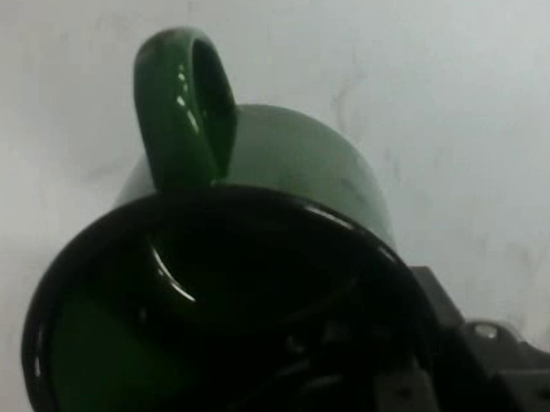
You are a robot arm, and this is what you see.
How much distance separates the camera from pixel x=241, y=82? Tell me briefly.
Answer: The camera is separated from pixel x=241, y=82 by 351 millimeters.
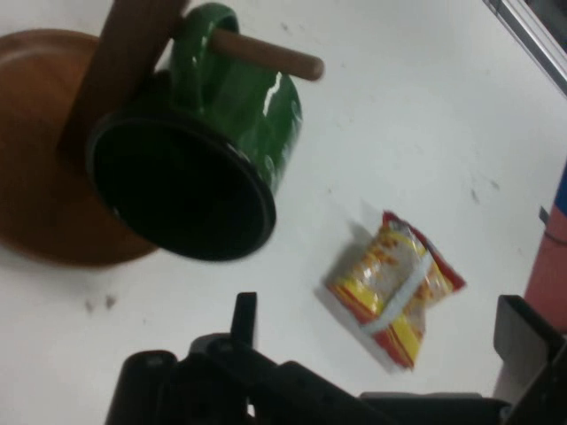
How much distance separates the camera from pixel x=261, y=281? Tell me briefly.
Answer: The camera is separated from pixel x=261, y=281 by 357 millimeters.
